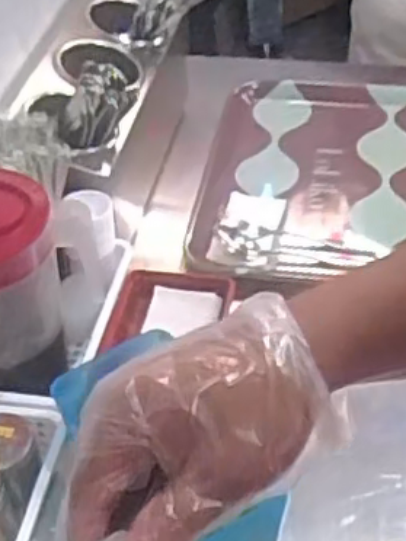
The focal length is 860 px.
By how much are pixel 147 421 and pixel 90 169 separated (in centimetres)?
61.9

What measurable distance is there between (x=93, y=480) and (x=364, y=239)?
2.488ft

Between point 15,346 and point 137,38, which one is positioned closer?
point 15,346

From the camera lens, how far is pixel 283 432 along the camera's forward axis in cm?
34.6

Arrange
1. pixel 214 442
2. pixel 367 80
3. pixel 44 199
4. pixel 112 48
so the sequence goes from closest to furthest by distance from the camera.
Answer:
pixel 214 442 < pixel 44 199 < pixel 112 48 < pixel 367 80

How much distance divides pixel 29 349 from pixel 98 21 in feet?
1.69

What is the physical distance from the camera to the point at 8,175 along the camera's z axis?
814mm

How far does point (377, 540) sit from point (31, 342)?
743 mm

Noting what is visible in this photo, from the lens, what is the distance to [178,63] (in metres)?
1.32

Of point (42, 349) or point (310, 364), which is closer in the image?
point (310, 364)

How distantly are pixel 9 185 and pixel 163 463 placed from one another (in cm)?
51.3

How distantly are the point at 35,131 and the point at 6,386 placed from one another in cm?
25.2

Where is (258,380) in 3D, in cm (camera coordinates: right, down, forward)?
(2.3, 4.6, 35.3)

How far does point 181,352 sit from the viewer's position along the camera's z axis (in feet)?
1.21

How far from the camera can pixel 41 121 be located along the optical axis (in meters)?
0.87

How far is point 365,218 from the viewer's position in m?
1.07

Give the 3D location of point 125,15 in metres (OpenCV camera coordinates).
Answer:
(-0.102, -0.336, 1.160)

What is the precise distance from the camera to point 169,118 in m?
1.24

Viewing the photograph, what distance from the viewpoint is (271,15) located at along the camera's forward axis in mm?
1972

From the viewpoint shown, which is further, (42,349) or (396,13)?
(396,13)

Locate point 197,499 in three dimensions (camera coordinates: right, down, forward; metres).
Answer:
(-0.002, 0.091, 0.336)

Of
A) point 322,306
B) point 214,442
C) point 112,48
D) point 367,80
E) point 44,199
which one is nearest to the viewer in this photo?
point 214,442

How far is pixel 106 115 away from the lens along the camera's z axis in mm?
937
